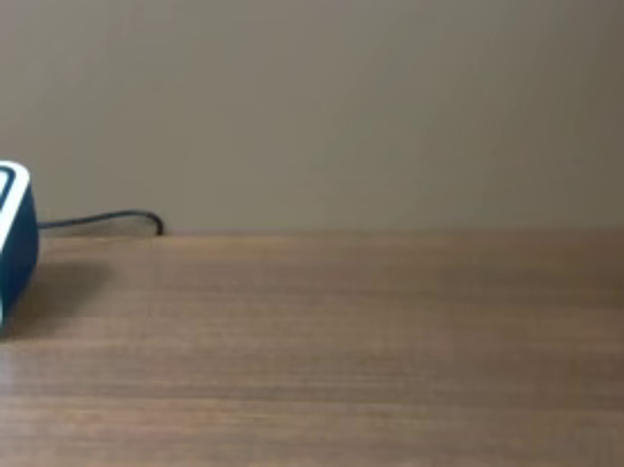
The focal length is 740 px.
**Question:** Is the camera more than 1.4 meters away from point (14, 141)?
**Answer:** no

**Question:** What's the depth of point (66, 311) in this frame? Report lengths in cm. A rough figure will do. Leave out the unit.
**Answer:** 51

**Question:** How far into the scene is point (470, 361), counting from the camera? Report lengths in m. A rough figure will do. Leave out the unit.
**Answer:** 0.46

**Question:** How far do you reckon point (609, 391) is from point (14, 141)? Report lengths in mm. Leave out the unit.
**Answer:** 482

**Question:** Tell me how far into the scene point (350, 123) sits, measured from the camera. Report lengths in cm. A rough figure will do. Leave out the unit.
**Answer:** 60

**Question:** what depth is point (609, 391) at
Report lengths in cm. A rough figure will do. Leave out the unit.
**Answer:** 43

